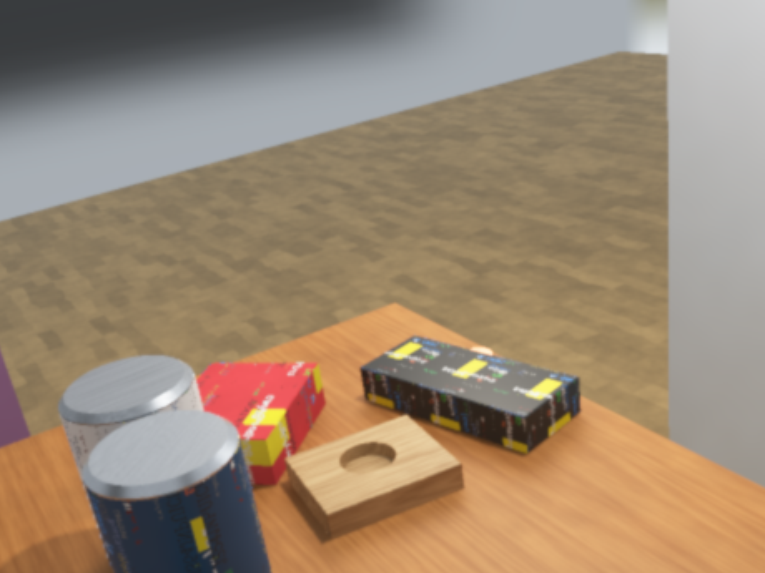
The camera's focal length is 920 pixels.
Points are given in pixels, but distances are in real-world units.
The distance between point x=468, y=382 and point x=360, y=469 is 98 mm.
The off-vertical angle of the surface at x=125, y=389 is 90 deg.
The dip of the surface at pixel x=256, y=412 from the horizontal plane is 0 deg.
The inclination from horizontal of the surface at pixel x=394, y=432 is 0 deg.
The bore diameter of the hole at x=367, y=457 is 36 mm.
